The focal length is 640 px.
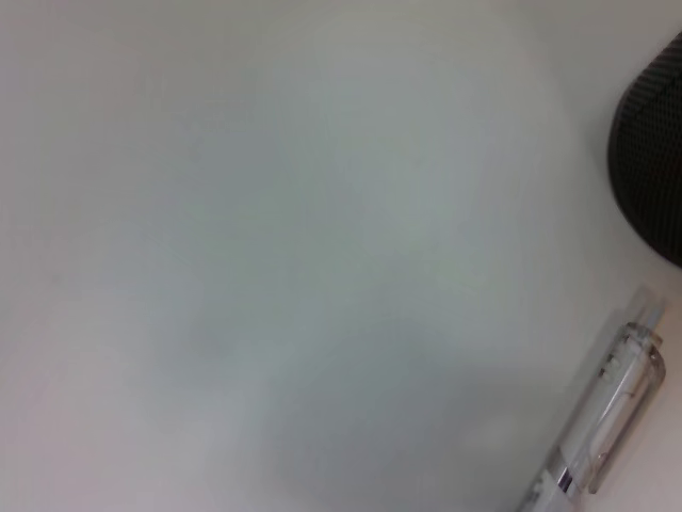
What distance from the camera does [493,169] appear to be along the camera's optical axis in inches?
8.12

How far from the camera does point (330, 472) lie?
191mm

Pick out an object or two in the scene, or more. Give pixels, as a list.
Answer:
- clear barrel [609,411]

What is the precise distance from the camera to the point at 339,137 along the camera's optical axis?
20.9 cm

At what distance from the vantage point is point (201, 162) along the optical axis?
0.208 m

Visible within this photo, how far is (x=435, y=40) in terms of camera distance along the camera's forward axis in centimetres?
21.4

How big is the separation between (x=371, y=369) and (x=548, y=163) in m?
0.086

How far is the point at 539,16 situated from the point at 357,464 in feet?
0.508

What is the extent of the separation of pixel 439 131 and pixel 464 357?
0.238 ft

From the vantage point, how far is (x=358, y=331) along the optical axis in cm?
19.8

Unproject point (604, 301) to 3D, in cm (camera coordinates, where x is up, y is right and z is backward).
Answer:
(-1.3, 7.8, -19.9)

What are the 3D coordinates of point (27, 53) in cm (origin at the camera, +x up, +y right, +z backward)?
(6.7, -10.6, -21.4)

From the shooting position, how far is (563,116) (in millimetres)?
209

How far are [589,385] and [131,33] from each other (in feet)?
0.602

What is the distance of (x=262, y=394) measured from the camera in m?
0.195
